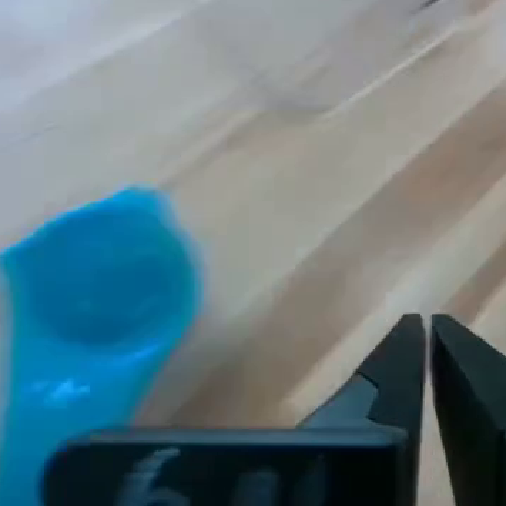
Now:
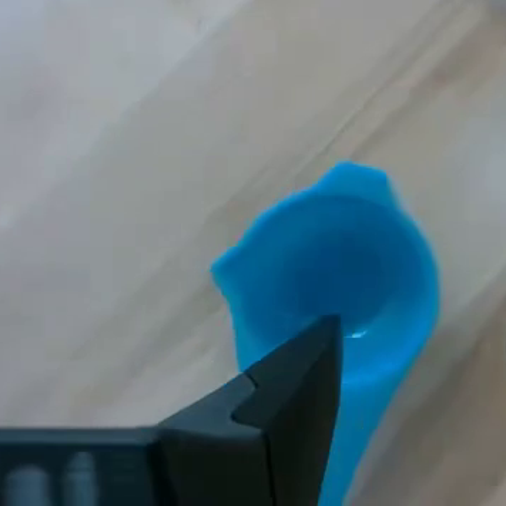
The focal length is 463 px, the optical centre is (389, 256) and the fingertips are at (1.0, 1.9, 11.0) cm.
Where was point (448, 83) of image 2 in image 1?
[236, 149]
